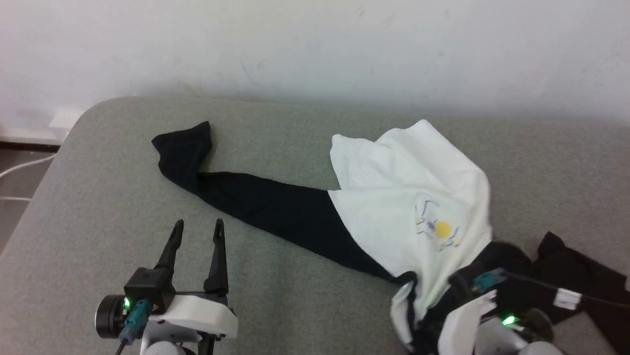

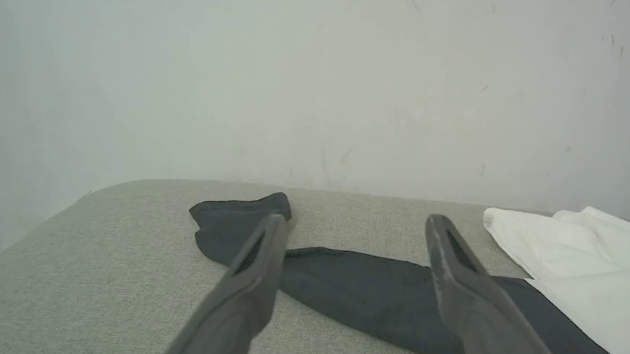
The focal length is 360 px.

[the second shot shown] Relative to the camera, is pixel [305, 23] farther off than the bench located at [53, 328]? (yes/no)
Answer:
Yes.
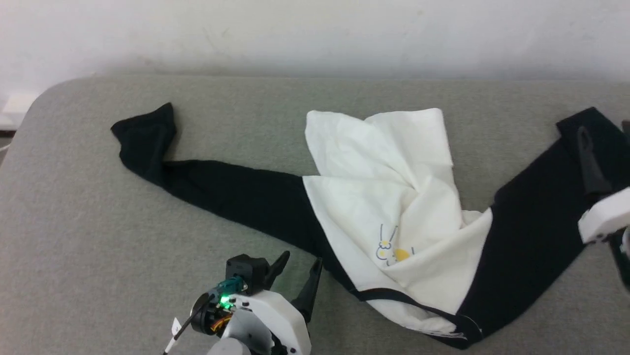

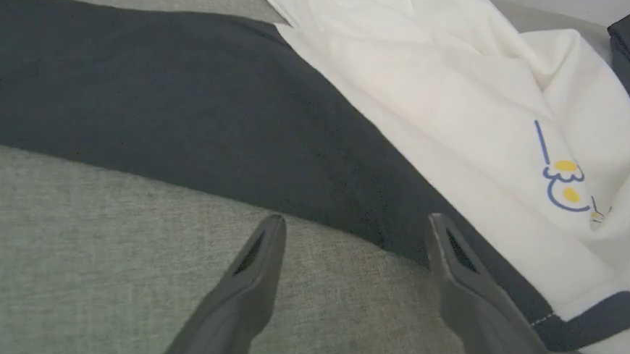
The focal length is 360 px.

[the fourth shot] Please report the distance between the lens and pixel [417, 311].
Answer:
The distance between the lens and pixel [417, 311] is 13.9 cm.
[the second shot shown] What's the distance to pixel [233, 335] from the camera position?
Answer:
The image puts pixel [233, 335] at a depth of 7.1 cm.
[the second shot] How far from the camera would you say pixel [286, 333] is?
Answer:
Pixel [286, 333] is at a depth of 25.2 cm.
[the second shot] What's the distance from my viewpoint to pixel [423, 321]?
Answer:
From where the picture was taken, pixel [423, 321] is about 24.4 cm away.
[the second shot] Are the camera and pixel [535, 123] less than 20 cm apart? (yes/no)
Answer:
No.
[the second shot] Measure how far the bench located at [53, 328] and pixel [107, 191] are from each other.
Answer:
A straight line from the bench located at [53, 328] to pixel [107, 191] would be 26.6 cm long.
